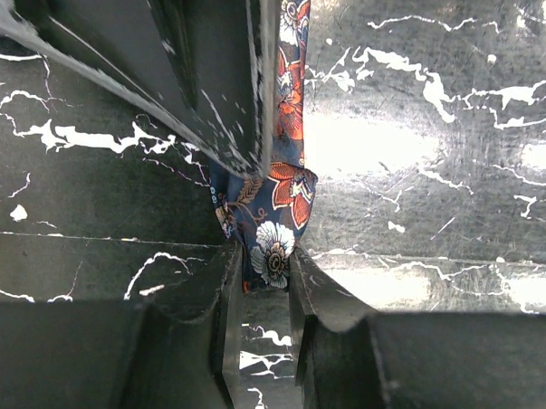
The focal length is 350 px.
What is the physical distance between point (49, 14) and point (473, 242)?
181 millimetres

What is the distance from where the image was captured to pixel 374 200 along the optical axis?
16.0 cm

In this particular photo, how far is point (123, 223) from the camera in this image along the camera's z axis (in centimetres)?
15.3

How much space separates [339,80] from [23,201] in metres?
0.145

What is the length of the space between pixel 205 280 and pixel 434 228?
0.115 meters

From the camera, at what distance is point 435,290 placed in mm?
167

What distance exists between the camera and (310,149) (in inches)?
6.11

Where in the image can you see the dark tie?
(286, 185)

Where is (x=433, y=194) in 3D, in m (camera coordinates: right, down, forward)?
(0.074, -0.005, 0.161)

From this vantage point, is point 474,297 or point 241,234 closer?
point 241,234

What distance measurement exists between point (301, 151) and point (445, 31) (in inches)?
3.37

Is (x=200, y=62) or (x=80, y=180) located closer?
(x=200, y=62)

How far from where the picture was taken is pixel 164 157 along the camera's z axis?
0.151 metres

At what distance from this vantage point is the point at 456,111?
157mm

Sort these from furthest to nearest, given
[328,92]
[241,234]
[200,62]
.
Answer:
[328,92], [241,234], [200,62]

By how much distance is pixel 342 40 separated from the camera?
151mm

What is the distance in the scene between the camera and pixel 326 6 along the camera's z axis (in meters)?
0.148

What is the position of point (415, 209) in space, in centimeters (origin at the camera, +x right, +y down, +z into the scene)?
(6.5, 0.2, 16.2)
